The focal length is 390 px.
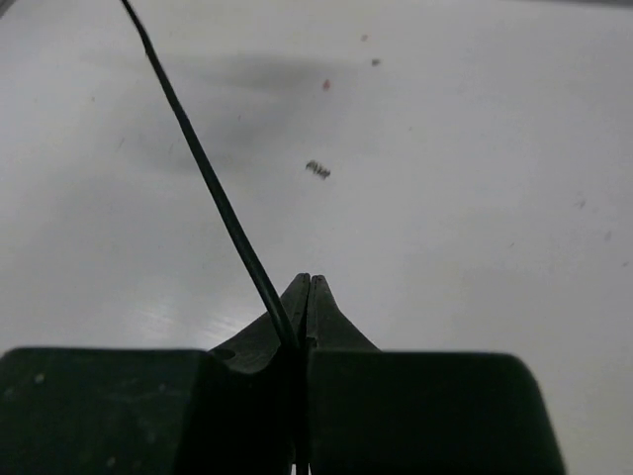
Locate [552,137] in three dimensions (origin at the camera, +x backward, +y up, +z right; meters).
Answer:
(-0.405, 0.103, 0.239)

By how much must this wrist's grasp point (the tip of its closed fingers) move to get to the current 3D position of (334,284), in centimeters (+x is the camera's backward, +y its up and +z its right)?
(-21.0, -2.7, 1.5)

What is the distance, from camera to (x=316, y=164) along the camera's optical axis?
1.367ft

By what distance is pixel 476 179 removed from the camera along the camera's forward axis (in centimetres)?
39.3

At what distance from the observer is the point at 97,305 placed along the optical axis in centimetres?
37.1

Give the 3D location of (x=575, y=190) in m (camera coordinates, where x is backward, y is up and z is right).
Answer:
(-0.378, 0.043, 0.245)

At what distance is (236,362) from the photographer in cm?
6.9

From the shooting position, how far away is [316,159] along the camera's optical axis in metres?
0.419

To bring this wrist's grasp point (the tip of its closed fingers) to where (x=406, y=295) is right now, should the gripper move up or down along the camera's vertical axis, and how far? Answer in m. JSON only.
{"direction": "down", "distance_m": 0.035}

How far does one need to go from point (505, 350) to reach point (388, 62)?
348 mm

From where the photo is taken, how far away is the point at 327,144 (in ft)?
1.399

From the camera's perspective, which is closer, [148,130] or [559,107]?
[559,107]

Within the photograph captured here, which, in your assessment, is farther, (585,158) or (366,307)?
(585,158)

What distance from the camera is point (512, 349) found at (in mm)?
322

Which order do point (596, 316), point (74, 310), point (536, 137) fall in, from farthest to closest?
point (536, 137)
point (74, 310)
point (596, 316)

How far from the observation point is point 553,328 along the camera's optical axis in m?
0.326

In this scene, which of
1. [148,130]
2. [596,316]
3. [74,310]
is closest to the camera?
[596,316]

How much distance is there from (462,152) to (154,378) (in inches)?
16.47

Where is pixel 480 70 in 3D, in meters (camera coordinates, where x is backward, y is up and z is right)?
(-0.453, 0.193, 0.182)

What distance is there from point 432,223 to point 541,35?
0.974 ft

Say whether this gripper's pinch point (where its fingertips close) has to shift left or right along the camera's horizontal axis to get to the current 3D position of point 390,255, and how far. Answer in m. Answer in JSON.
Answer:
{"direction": "right", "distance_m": 0.067}

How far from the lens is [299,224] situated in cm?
38.8

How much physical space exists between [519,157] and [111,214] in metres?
0.434

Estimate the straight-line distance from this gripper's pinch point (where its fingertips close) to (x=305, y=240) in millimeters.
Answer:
232

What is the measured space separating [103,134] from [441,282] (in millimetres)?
421

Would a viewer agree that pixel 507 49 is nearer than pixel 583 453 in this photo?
No

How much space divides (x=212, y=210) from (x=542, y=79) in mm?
398
